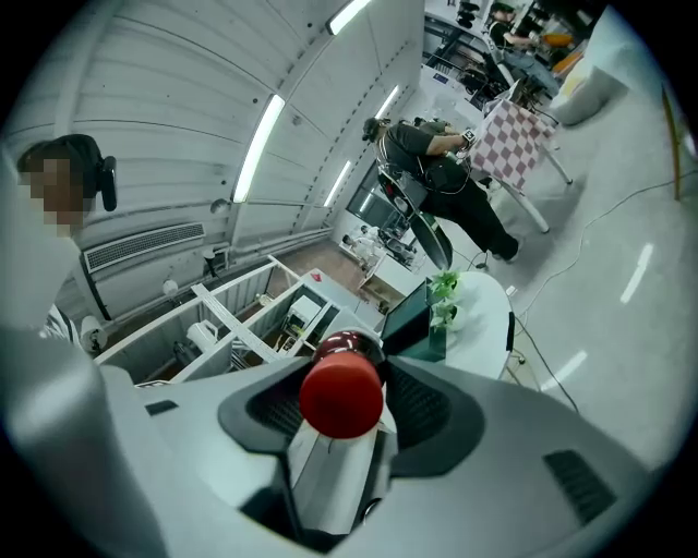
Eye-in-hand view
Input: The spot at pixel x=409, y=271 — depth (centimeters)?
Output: 280.3 cm
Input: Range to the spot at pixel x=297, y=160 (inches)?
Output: 97.5 in
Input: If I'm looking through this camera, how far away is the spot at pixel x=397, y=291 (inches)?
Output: 108.0 in
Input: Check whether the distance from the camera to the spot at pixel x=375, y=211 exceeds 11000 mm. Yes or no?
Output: no
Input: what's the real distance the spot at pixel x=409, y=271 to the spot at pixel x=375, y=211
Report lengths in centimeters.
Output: 248.0 cm
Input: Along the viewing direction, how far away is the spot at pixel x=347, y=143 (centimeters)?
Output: 300.9 cm
